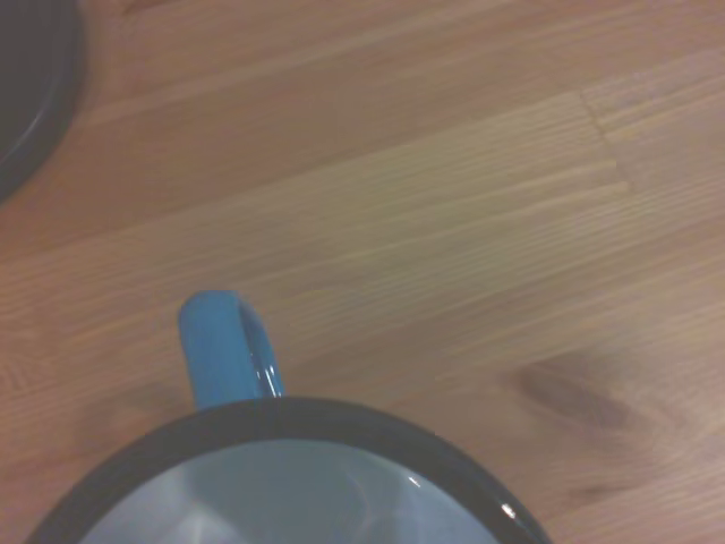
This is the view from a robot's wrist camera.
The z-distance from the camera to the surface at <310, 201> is 9.6 inches.
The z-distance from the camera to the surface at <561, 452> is 8.5 inches.
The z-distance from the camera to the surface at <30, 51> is 10.0 inches.
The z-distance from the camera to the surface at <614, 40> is 10.3 inches.
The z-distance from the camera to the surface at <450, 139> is 9.8 inches.
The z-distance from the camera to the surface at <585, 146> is 9.8 inches.
